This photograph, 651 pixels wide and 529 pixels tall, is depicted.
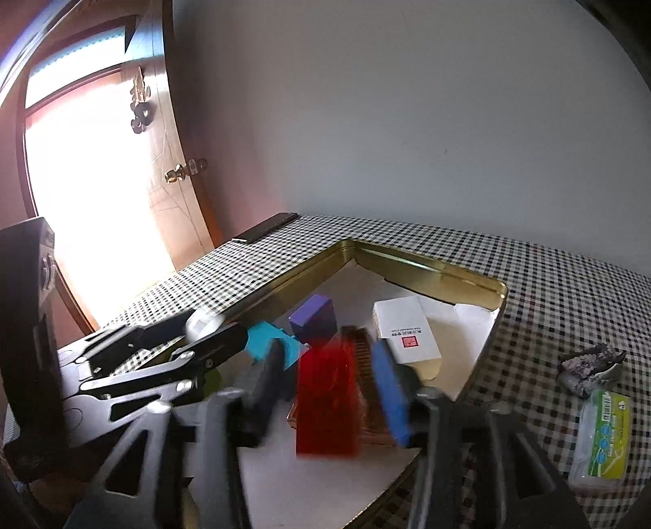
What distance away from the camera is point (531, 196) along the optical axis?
28.3 cm

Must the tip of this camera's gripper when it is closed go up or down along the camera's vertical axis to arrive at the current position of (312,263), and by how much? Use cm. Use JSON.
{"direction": "up", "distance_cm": 5.5}

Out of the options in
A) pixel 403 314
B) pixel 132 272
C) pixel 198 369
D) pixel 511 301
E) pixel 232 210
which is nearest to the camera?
pixel 198 369

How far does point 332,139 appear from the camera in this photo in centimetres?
46.9

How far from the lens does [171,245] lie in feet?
3.880

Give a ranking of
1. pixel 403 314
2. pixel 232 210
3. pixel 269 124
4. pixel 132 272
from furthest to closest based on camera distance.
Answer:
pixel 132 272 > pixel 232 210 > pixel 269 124 > pixel 403 314

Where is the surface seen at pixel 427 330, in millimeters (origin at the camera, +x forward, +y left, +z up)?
(177, -75, -38)

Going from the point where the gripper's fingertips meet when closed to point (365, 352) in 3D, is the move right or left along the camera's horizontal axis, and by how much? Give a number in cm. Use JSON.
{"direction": "right", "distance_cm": 2.6}

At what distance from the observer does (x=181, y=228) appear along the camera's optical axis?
95.4 cm

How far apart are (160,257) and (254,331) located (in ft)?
5.138

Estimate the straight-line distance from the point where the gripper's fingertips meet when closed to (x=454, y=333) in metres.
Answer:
0.131

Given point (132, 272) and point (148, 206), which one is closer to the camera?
point (148, 206)

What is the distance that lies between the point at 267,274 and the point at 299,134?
35.7cm

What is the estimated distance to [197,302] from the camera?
0.341m

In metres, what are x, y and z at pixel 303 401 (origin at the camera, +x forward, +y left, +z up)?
(0.093, 0.010, -0.050)

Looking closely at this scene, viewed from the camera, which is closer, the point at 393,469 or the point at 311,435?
the point at 311,435

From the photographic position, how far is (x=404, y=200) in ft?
1.469

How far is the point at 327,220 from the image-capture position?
53.6 cm

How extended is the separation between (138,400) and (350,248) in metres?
0.261

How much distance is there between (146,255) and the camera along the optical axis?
4.301ft

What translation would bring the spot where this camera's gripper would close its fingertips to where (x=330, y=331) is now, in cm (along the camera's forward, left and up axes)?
(9.4, -0.1, -1.1)

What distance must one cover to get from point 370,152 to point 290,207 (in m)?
0.291

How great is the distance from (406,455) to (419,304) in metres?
0.122

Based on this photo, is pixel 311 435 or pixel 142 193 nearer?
pixel 311 435

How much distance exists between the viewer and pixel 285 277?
9.94 inches

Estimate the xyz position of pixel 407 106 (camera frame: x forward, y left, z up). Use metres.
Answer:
(0.337, -0.136, 0.298)

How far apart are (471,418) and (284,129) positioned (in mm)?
638
